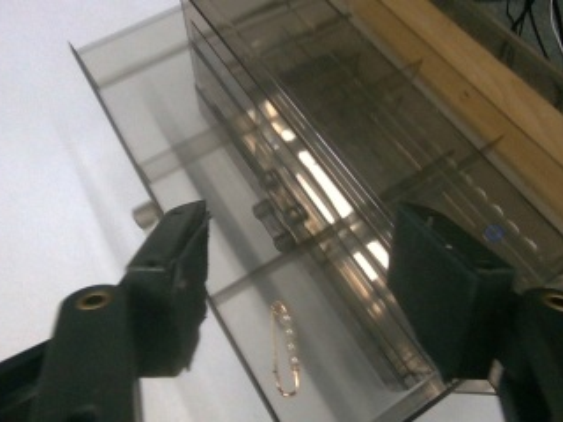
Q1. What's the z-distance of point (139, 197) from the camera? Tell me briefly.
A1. Point (139, 197) appears at a camera distance of 26.2 centimeters.

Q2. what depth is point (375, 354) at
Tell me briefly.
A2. Point (375, 354) is at a depth of 22.2 centimeters.

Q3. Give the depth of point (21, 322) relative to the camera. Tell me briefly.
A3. Relative to the camera, point (21, 322) sits at a depth of 22.2 centimeters.

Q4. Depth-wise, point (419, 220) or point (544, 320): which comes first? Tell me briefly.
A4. Between point (419, 220) and point (544, 320), the lens is nearest to point (544, 320).

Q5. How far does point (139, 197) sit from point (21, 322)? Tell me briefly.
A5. From point (21, 322) to point (139, 197) it is 10.4 centimeters.

